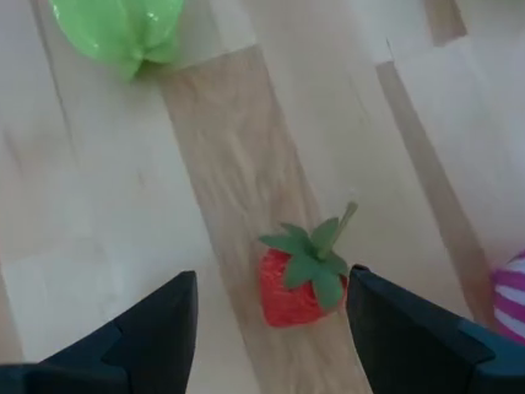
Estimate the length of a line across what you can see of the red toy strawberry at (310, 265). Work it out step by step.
Real size ≈ 3.0 cm
Edges: (260, 265), (346, 265)
Size in pixels = 346 − 260 = 86 px
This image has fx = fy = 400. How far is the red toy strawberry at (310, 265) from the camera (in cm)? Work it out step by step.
Distance from the camera = focal length × real size / size in pixels = 400 × 3.0 / 86 = 14.0 cm
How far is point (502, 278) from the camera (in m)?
0.14
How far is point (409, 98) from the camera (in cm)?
16.8
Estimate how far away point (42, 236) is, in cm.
16.7
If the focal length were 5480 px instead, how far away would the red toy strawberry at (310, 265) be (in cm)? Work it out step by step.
Distance from the camera = focal length × real size / size in pixels = 5480 × 3.0 / 86 = 191.2 cm
